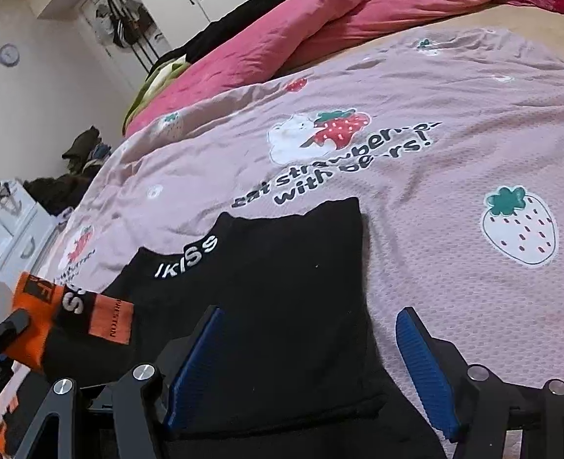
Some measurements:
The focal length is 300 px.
depth at pixel (297, 428) (cm):
15.3
camera range to pixel (257, 72) (cm):
67.7
pixel (288, 270) distance from viewpoint (cm):
23.3
